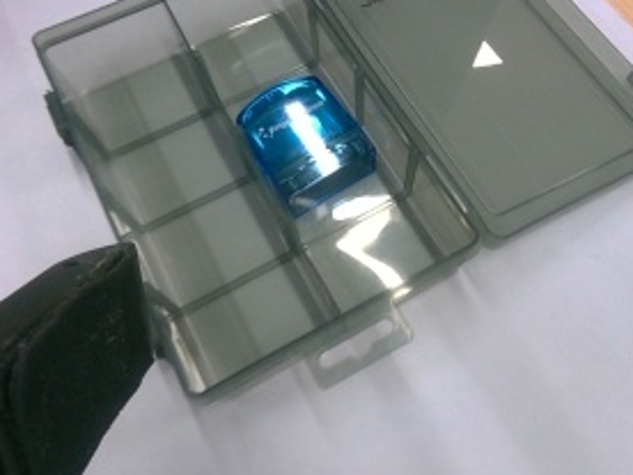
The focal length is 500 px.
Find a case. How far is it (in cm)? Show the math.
Position in the image: (510, 113)
Edges: (119, 238), (592, 25)
Span in the image = √((592 − 119)² + (238 − 25)²) = 519 px
True span ≈ 28.5 cm
Depth = focal length × true span / span in the image = 500 × 28.5 / 519 = 27.5 cm
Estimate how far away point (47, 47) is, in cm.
23.9
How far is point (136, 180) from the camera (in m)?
0.258
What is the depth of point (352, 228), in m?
0.247
